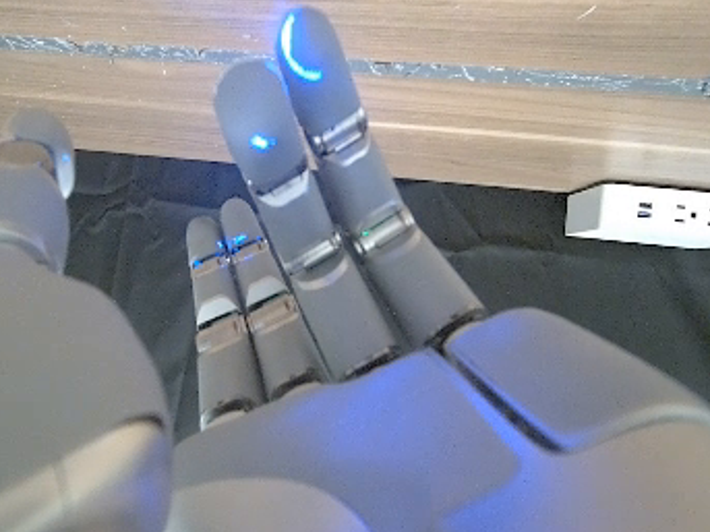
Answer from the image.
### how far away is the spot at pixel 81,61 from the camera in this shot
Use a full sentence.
The z-distance from the camera to the spot at pixel 81,61 is 29.3 cm.

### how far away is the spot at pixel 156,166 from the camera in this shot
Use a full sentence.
The z-distance from the camera to the spot at pixel 156,166 is 53.3 cm.

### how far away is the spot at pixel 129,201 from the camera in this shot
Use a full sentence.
The z-distance from the camera to the spot at pixel 129,201 is 52.7 cm.

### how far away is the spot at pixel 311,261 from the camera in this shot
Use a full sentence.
The z-distance from the camera to the spot at pixel 311,261 is 11.9 cm.

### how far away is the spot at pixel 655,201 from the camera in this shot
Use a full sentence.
The z-distance from the camera to the spot at pixel 655,201 is 49.6 cm.

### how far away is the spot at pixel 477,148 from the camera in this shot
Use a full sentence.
The z-distance from the camera to the spot at pixel 477,148 is 42.5 cm.

